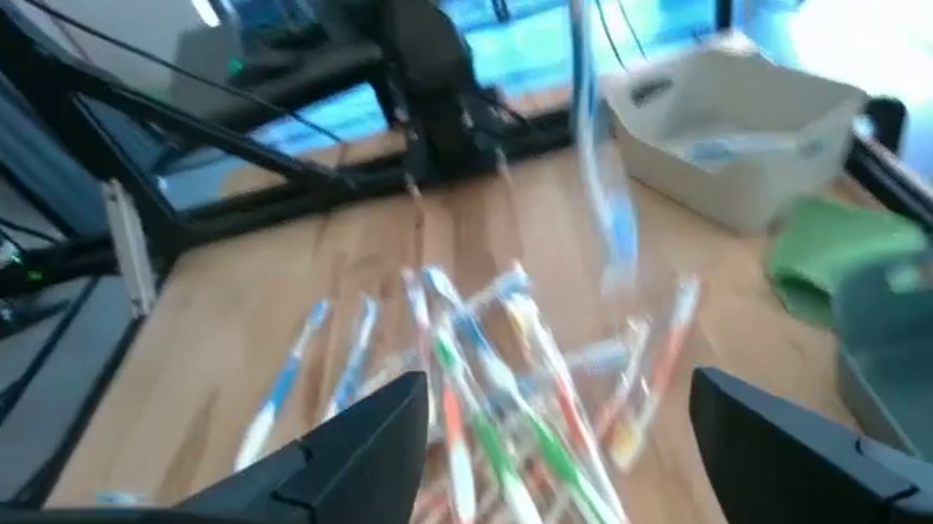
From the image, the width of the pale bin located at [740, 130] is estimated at 9.1 in.
